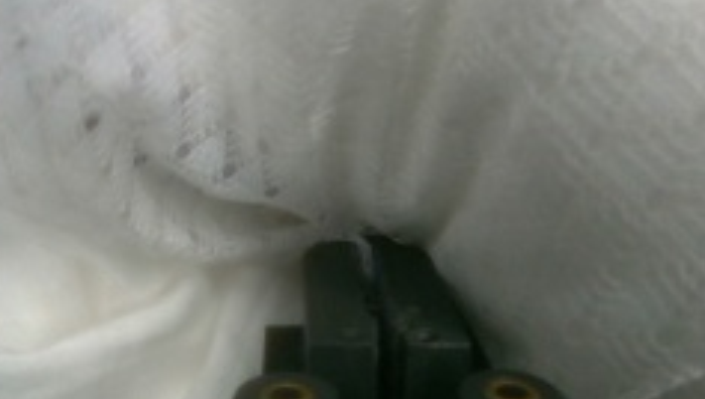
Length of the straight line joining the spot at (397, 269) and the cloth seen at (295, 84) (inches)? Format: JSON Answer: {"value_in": 1.2}
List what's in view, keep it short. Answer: White knit fabric, dark gripper fingers
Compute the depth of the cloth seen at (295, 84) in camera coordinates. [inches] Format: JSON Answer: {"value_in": 3.5}
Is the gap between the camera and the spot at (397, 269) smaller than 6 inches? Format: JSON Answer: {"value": true}
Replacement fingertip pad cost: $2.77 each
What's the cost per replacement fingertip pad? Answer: $2.77 each
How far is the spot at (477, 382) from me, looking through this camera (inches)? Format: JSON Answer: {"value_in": 2.8}
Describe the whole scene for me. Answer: White, lightweight knit fabric with small holes in part of it fills most of the view, gathered into folds. A dark gripper comes in from the bottom edge, with its fingers against the fabric. The image is soft and a bit blurry.
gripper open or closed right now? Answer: It looks closed, with only a narrow gap between the fingers.
